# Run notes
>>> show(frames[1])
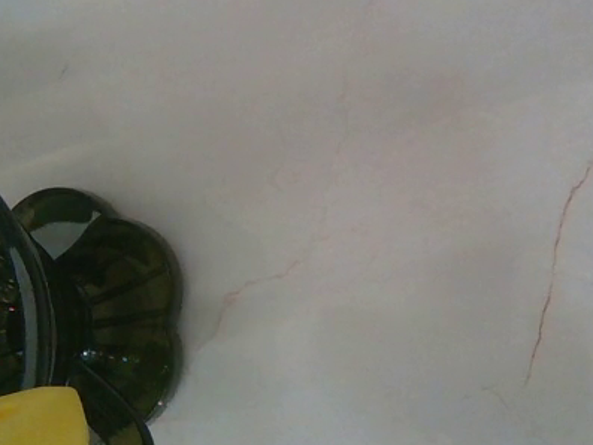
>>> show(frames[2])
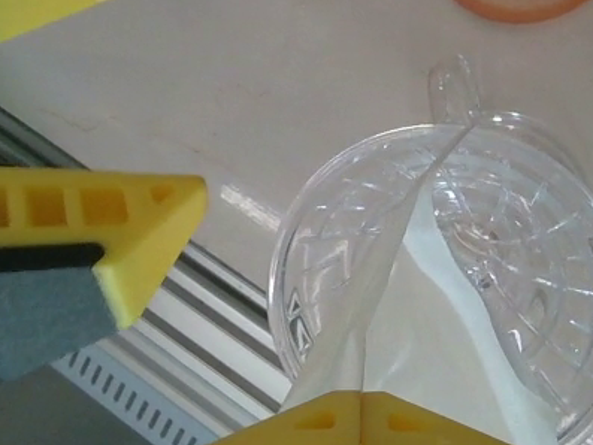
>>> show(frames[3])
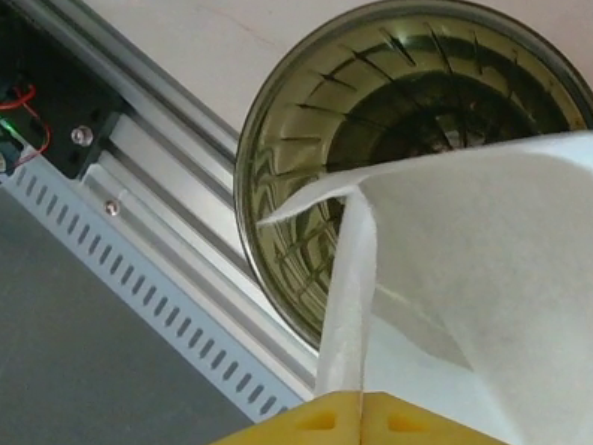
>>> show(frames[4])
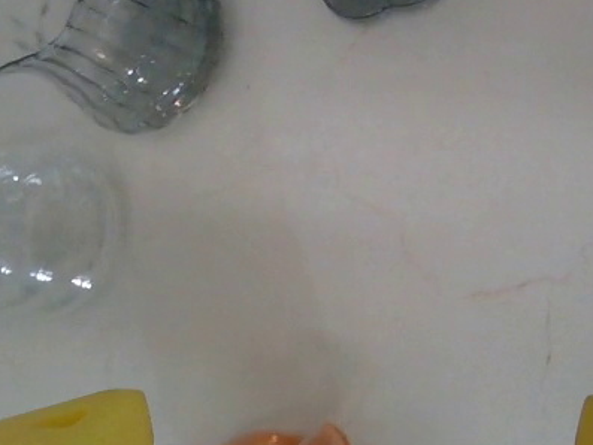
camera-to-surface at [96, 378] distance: 37.3 centimetres
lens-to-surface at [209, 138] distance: 35.0 centimetres
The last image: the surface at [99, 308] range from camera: 37.6 centimetres
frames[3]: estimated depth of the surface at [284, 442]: 7.4 centimetres
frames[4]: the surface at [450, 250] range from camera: 28.0 centimetres
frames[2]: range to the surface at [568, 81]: 29.3 centimetres
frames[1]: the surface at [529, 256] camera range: 18.2 centimetres
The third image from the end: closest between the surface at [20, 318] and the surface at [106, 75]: the surface at [20, 318]
